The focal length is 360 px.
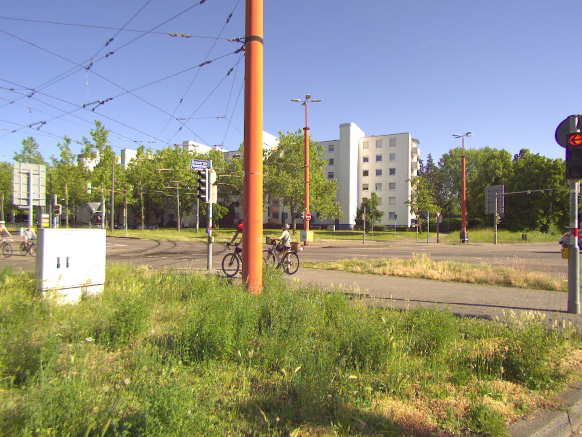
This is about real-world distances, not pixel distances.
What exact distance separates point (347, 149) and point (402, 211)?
51.6 feet

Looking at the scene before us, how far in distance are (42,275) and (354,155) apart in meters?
70.4

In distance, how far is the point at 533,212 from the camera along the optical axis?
5866 cm

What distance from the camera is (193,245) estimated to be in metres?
26.8

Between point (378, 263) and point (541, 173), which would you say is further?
point (541, 173)

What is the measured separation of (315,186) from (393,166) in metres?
23.5

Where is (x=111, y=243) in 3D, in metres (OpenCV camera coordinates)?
(-14.38, 1.95, 28.01)

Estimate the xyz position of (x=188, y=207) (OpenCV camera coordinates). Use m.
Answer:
(-21.44, -2.13, 74.03)

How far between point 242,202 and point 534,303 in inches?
242

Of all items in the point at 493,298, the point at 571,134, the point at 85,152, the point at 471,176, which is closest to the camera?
the point at 571,134

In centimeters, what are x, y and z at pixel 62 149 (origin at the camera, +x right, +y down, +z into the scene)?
(-3216, -924, 4868)

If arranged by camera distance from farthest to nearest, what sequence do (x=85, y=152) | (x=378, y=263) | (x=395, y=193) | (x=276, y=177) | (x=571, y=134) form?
(x=395, y=193)
(x=276, y=177)
(x=85, y=152)
(x=378, y=263)
(x=571, y=134)

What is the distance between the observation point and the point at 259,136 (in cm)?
763

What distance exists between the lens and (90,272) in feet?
22.6

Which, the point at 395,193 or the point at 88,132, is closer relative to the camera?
the point at 88,132

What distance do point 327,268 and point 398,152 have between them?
6355 cm

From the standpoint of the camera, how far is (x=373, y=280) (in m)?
9.88

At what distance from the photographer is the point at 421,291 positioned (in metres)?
8.47

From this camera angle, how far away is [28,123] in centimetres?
1408

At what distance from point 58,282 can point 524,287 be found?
1042 cm

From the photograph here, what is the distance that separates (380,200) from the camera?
72.6 metres

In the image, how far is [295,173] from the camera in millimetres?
54363

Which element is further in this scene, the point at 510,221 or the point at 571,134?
the point at 510,221
